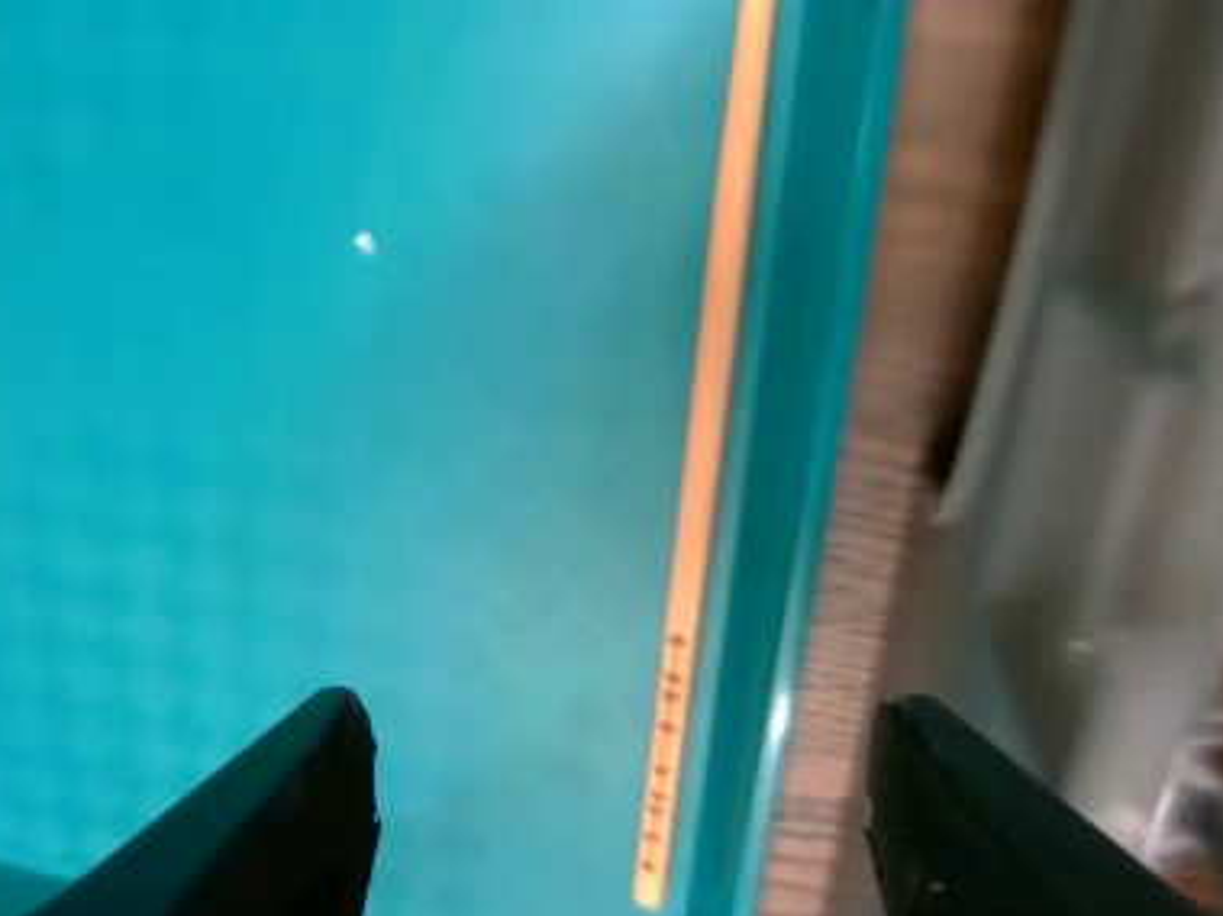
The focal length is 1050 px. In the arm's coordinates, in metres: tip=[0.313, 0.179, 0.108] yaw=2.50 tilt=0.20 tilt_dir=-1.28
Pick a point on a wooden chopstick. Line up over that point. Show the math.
Wooden chopstick: at (721, 304)
Where the gripper would land: (719, 365)
Offset right in the picture ≈ 0.000 m
Offset up in the picture ≈ 0.011 m
Picture right, in the arm's axes = (cos(yaw), sin(yaw)) = (cos(2.50), sin(2.50)) = (-0.801, 0.598)
Picture up, in the arm's axes = (-sin(yaw), cos(yaw)) = (-0.598, -0.801)
Move = offset right · picture right + offset up · picture up = 0.000 · (-0.801, 0.598) + 0.011 · (-0.598, -0.801) = (-0.007, -0.009) m
New position = tip + move = (0.313, 0.179) + (-0.007, -0.009) = (0.306, 0.170) m
Length of the move = √((-0.007)² + (-0.009)²) = 0.011 m
Lined up before moving (within 0.02 m)? 0.011 < 0.02, so yes
